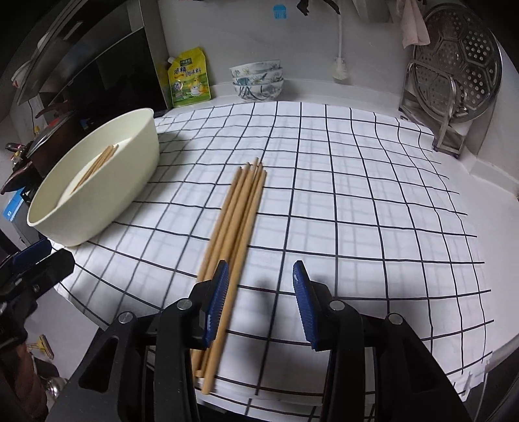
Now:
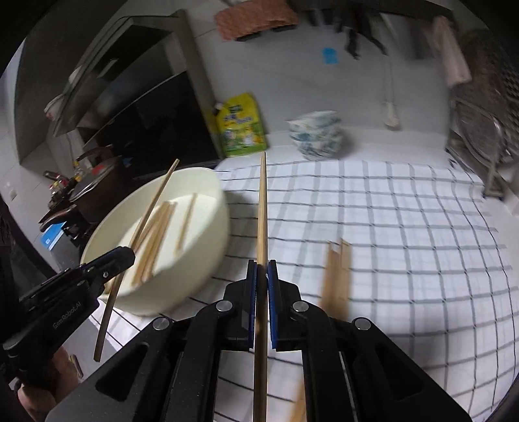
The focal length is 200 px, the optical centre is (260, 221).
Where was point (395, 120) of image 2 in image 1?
[344, 74]
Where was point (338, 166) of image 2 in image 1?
[275, 107]
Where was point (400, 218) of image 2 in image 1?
[330, 149]
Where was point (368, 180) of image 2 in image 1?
[302, 119]
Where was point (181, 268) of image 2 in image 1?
[102, 183]
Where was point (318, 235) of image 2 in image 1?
[239, 159]
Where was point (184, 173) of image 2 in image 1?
[128, 116]
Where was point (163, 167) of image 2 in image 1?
hidden
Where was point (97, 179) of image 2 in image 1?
[51, 131]
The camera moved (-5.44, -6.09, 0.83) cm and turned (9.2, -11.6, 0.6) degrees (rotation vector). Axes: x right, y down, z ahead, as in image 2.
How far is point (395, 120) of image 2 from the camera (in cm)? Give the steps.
Same point in image 1: (344, 74)
Lens distortion: too large to triangulate
Estimated depth ≈ 36.8 cm
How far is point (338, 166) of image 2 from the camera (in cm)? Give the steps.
Same point in image 1: (275, 107)
Lens distortion: too large to triangulate
Estimated depth ≈ 35.2 cm
